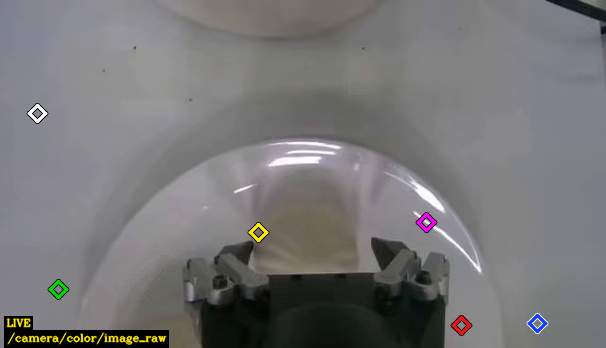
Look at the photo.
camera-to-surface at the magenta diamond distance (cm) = 25.9
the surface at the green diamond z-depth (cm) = 23.3
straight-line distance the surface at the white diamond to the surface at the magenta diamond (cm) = 32.1
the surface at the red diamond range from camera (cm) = 26.3
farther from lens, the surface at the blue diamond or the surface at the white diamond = surface at the blue diamond
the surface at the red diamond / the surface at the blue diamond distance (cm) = 8.2
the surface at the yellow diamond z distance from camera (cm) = 24.8
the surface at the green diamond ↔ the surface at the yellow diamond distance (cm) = 15.5
